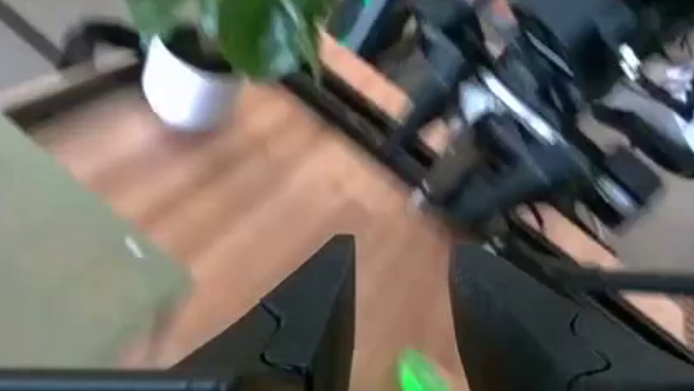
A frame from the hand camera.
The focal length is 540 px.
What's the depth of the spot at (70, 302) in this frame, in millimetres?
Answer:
Roughly 234 millimetres.
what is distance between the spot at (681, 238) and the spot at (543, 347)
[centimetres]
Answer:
Close to 338.6 centimetres.
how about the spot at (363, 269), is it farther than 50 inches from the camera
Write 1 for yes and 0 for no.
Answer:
0
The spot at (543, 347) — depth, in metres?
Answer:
I'd estimate 0.065 metres.
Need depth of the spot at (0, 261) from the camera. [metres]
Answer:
Somewhere near 0.231 metres.
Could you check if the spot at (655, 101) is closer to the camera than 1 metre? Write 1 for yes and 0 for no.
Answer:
0
